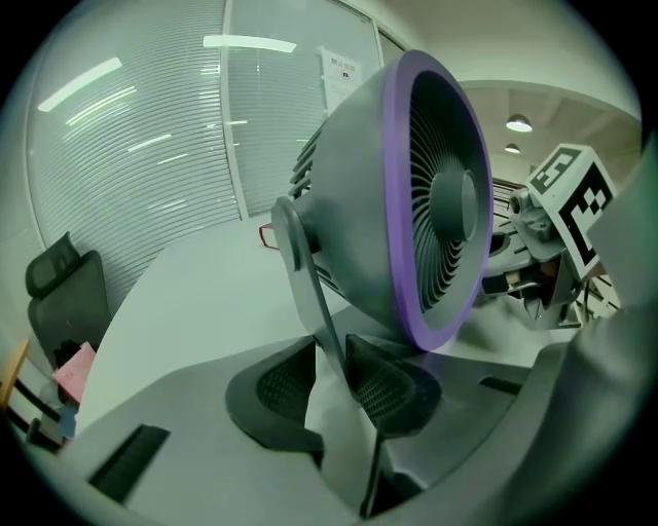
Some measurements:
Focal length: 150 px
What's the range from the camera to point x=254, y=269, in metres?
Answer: 0.267 m from the camera.
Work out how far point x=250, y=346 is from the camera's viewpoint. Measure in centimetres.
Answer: About 13.6 cm from the camera.
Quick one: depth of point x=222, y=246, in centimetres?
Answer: 39.6 cm.
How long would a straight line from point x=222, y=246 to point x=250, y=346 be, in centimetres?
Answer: Straight line: 36.9 cm.
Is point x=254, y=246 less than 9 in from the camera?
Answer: No.
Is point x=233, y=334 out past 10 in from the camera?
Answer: No.
